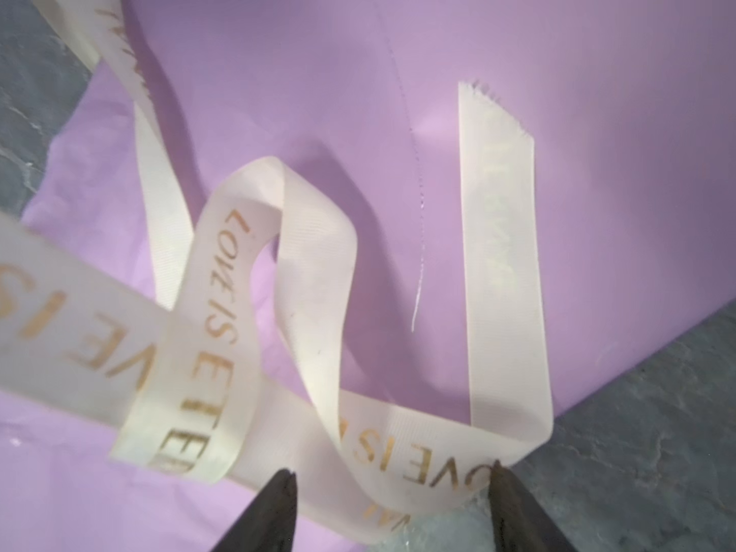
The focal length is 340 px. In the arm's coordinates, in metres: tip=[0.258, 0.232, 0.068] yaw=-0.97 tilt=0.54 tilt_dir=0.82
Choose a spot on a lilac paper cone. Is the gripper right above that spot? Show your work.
Lilac paper cone: pixel (639, 158)
Spot straight below the gripper: (391, 473)
Gap right in the picture ≈ 0.080 m
Gap up in the picture ≈ 0.092 m
Picture right, in the arm's axes = (cos(yaw), sin(yaw)) = (cos(-0.97), sin(-0.97)) = (0.565, -0.825)
Picture up, in the arm's axes = (-sin(yaw), cos(yaw)) = (0.825, 0.565)
Move = gap right × picture right + gap up × picture up = 0.080 × (0.565, -0.825) + 0.092 × (0.825, 0.565) = (0.121, -0.014) m
Target = tip + move = (0.258, 0.232) + (0.121, -0.014) = (0.379, 0.218) m
Length of the move = √(0.121² + (-0.014)²) = 0.122 m
Lined up (within 0.02 m)? 0.122 ≥ 0.02, so no
